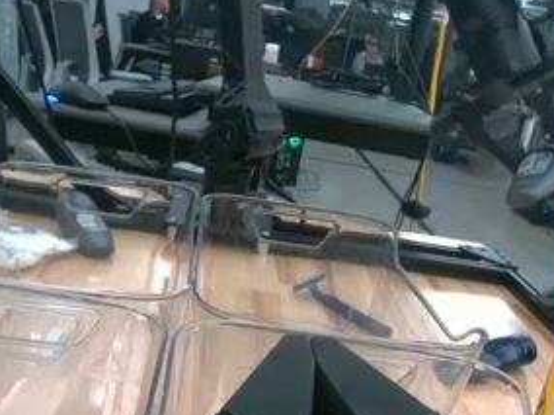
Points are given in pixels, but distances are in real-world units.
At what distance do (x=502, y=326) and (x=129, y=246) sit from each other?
1.339 feet

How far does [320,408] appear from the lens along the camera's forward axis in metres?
0.09

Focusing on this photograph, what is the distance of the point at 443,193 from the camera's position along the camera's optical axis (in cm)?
526.5

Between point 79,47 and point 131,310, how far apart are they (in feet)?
11.18

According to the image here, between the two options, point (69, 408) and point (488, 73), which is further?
point (488, 73)

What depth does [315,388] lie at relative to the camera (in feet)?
0.28

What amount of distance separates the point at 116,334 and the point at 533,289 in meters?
0.58

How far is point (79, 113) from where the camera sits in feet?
3.62

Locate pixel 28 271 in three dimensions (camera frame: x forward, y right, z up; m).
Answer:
(0.580, -0.232, -0.060)

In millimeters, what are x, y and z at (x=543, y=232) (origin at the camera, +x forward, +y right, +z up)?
(4865, 2028, -200)

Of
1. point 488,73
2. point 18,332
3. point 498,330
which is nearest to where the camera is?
point 18,332

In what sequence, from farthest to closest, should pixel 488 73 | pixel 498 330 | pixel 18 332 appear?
pixel 498 330 → pixel 488 73 → pixel 18 332

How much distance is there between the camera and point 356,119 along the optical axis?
3.649 ft

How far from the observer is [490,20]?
1.842ft

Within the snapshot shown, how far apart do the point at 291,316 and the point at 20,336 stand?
0.31 meters

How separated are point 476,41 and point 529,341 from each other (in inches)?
10.74

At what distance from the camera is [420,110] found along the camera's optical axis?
4.448 feet

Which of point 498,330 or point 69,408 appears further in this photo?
point 498,330

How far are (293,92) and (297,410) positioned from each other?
1175 millimetres

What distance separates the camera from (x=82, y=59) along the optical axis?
3.46m

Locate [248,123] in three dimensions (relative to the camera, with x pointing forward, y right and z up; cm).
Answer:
(71.0, -3.2, 9.2)

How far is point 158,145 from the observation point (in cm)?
111.4
